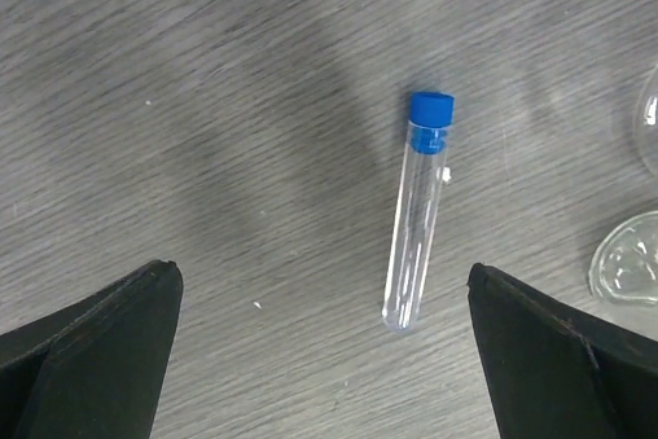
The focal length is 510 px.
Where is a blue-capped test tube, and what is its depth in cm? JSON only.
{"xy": [430, 109], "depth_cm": 14.8}
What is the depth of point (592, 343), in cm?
8.8
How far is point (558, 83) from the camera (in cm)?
15.7
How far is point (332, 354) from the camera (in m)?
0.194
